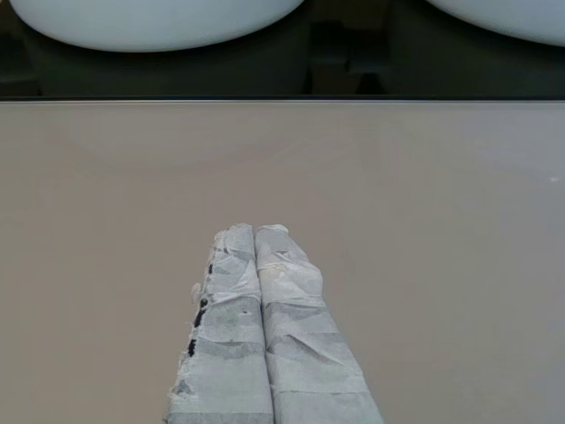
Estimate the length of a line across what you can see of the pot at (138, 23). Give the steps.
Actual span ≈ 22.2 cm
Edge pixels: (28, 23), (270, 23)
Span in pixels = 270 − 28 = 242 px
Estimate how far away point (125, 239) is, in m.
0.30
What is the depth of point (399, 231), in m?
0.30
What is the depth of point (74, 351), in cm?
25.4
